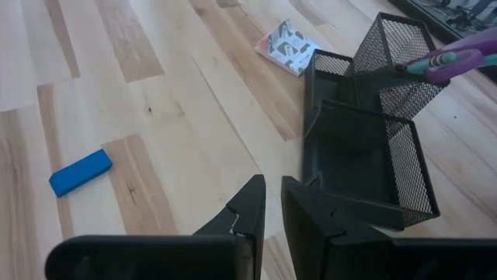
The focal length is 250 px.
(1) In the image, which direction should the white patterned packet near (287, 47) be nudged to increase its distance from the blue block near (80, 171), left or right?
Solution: right
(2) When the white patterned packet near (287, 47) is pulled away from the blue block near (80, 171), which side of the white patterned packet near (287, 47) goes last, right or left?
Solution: left
